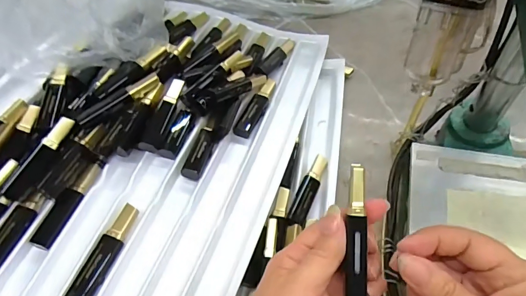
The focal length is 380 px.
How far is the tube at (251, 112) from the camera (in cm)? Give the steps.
Edges: (274, 80), (239, 136)
Actual span ~ 7.2 cm
Span in the image = sqrt((274 - 239)**2 + (136 - 80)**2) = 66 px
Depth = focal length * actual span / span in the image = 380 * 7.2 / 66 = 41.5 cm
